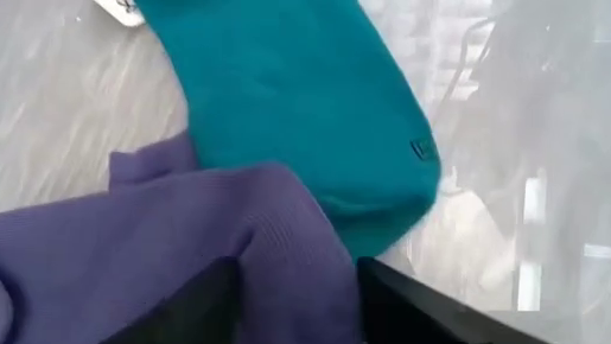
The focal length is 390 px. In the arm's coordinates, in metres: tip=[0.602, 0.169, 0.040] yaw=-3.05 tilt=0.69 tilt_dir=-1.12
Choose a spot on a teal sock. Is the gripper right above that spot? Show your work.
Teal sock: pixel (294, 107)
Going straight down, the gripper lands at: (295, 278)
Gap right in the picture ≈ -0.001 m
Gap up in the picture ≈ 0.061 m
Picture right, in the arm's axes = (cos(yaw), sin(yaw)) = (cos(-3.05), sin(-3.05)) = (-0.996, -0.091)
Picture up, in the arm's axes = (-sin(yaw), cos(yaw)) = (0.091, -0.996)
Move = gap right × picture right + gap up × picture up = -0.001 × (-0.996, -0.091) + 0.061 × (0.091, -0.996) = (0.007, -0.061) m
New position = tip + move = (0.602, 0.169) + (0.007, -0.061) = (0.609, 0.108) m
Length of the move = √(0.007² + (-0.061)²) = 0.061 m
Lined up (within 0.02 m)? 0.061 ≥ 0.02, so no
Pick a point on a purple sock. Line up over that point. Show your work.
Purple sock: pixel (142, 256)
Going straight down, the gripper lands at: (295, 278)
Gap right in the picture ≈ -0.051 m
Gap up in the picture ≈ 0.009 m
Picture right, in the arm's axes = (cos(yaw), sin(yaw)) = (cos(-3.05), sin(-3.05)) = (-0.996, -0.091)
Picture up, in the arm's axes = (-sin(yaw), cos(yaw)) = (0.091, -0.996)
Move = gap right × picture right + gap up × picture up = -0.051 × (-0.996, -0.091) + 0.009 × (0.091, -0.996) = (0.052, -0.004) m
New position = tip + move = (0.602, 0.169) + (0.052, -0.004) = (0.654, 0.165) m
Length of the move = √(0.052² + (-0.004)²) = 0.052 m
Lined up to begin with (within 0.02 m)? 0.052 ≥ 0.02, so no
